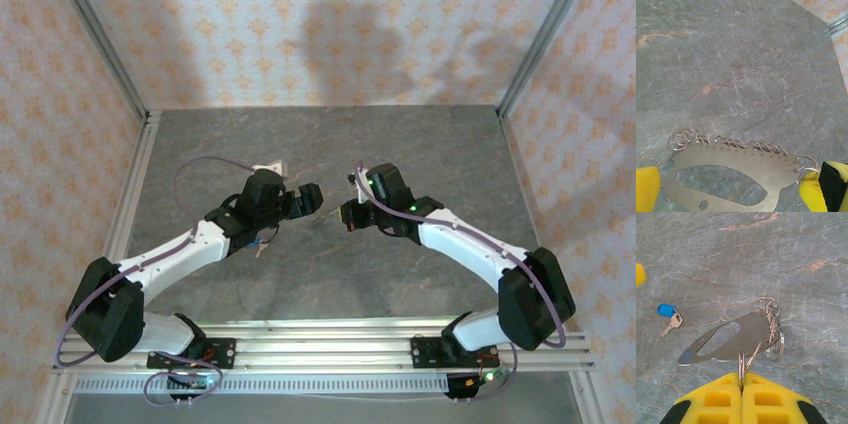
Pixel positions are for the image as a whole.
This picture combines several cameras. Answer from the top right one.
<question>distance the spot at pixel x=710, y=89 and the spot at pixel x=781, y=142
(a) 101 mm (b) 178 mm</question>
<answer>b</answer>
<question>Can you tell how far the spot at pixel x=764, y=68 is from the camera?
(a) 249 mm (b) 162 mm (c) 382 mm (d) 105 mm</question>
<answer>c</answer>
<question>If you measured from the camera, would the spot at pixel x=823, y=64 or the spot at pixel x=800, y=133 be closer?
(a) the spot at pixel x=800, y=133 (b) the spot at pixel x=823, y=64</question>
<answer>a</answer>
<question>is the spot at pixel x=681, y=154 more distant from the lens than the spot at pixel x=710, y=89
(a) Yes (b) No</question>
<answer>b</answer>
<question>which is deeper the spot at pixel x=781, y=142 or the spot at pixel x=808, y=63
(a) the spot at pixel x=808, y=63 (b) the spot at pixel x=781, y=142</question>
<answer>a</answer>
